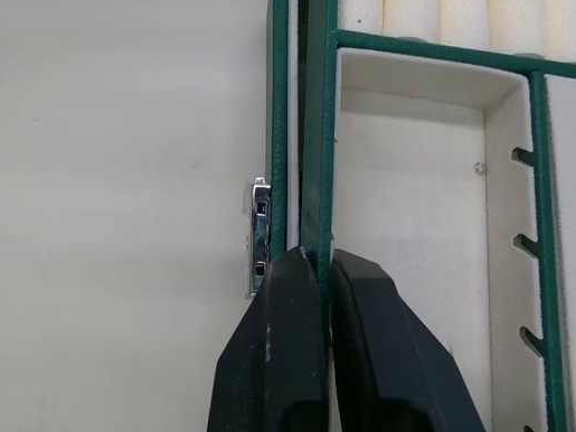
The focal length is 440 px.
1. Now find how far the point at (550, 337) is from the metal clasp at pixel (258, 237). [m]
Looks like 0.073 m.
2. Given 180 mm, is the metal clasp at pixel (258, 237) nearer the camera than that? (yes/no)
Yes
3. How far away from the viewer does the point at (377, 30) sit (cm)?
11.3 cm from the camera.
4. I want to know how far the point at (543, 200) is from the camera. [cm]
It's about 10.7 cm away.
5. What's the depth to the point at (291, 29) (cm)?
That's 11.1 cm.
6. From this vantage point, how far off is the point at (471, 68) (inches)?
Maybe 4.4 in.
